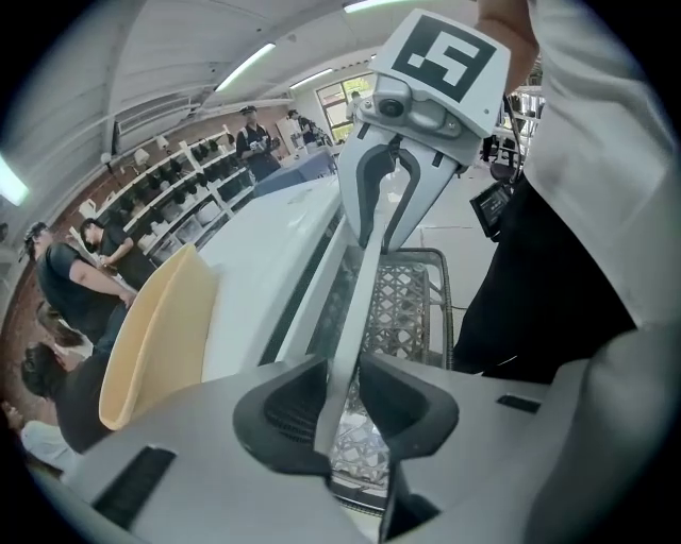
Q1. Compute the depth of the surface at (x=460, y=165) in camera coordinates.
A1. around 9.8 centimeters

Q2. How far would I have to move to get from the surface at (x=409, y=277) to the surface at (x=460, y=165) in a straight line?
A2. around 36.4 centimeters

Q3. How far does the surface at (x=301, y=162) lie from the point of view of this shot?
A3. around 152.4 centimeters

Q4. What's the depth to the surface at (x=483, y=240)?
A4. around 114.5 centimeters

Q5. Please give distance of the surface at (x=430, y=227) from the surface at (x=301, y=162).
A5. around 152.2 centimeters

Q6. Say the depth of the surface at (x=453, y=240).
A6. around 124.2 centimeters

